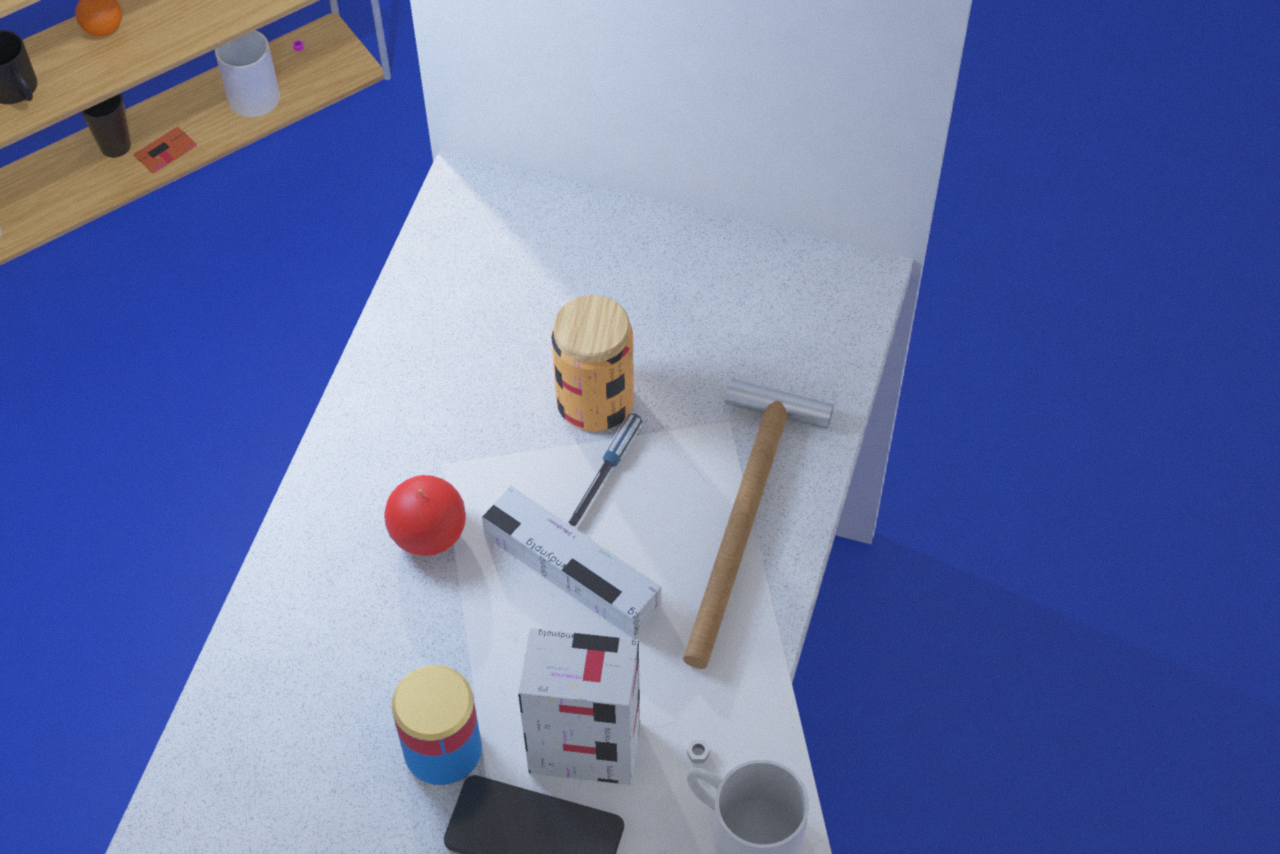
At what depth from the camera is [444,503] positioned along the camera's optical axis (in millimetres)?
1939

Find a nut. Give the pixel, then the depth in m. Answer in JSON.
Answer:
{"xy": [698, 745], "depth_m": 1.866}

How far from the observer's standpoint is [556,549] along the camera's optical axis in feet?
6.371

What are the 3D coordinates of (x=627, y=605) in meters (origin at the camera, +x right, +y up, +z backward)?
(-0.012, -0.172, -1.908)

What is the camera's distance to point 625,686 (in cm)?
171.6

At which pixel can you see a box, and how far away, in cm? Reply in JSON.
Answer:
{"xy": [580, 705], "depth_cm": 171.7}

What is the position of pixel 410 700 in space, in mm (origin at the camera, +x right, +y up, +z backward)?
(-206, -245, -1779)

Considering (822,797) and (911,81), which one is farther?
(822,797)

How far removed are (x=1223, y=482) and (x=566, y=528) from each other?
1199mm

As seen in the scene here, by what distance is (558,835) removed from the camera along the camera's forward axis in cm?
181.5

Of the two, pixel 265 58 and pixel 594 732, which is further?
pixel 265 58

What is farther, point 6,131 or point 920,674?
point 6,131

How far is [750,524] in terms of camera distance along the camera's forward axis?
198.1cm

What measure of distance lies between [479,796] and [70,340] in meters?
1.358

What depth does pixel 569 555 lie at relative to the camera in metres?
1.938

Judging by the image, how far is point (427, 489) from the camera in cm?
194.2

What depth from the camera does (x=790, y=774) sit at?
1763 millimetres

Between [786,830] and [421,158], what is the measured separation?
1.574 metres

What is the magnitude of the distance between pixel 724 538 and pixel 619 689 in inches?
11.79
